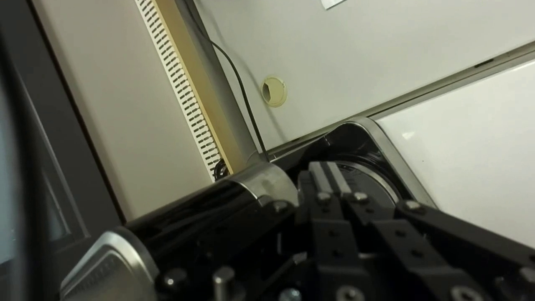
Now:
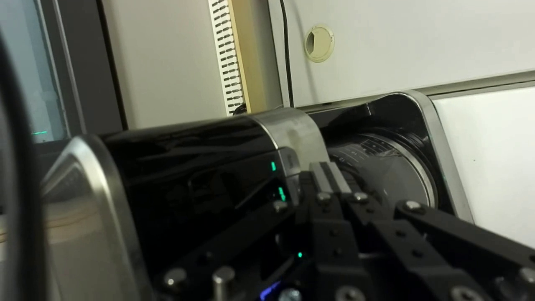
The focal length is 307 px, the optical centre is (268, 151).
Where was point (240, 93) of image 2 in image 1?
[216, 150]
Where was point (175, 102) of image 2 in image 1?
[159, 174]
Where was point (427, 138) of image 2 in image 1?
[379, 153]
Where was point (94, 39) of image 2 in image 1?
[75, 138]
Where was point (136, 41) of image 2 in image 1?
[113, 130]
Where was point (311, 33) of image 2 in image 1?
[264, 84]
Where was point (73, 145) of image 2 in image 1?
[106, 237]
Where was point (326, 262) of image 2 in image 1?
on the gripper
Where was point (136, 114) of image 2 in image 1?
[125, 195]
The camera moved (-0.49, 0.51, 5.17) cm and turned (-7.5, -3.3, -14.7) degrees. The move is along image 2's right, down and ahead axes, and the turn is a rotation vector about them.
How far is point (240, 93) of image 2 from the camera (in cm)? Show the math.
Same point in image 1: (216, 150)
Lens distortion: small
Without the rotation = (216, 150) rotated by (7.5, 3.3, 14.7) degrees = (240, 99)
Parallax in y = 99 - 93 = 6 px, too small to triangulate
Depth by eye ≈ 59.9 cm
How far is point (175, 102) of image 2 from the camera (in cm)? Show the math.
Same point in image 1: (159, 174)
Lens distortion: small
Without the rotation = (159, 174) rotated by (7.5, 3.3, 14.7) degrees = (181, 108)
Parallax in x = 181 - 175 = 6 px, too small to triangulate
Depth by eye ≈ 55.8 cm
